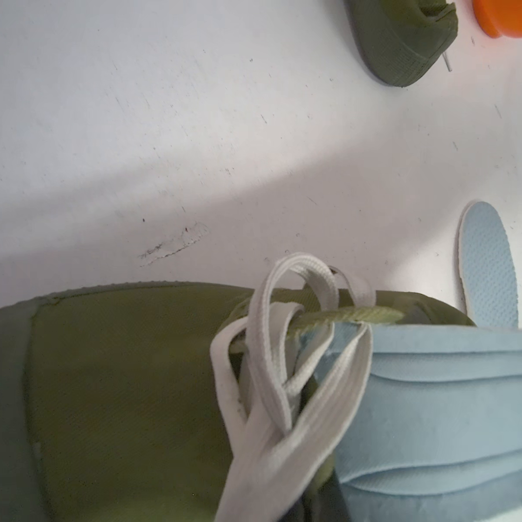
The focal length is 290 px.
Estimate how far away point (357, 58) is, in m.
0.252
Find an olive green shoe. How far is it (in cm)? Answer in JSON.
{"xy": [404, 31], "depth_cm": 21.4}
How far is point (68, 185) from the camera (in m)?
0.152
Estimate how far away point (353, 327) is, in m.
0.096
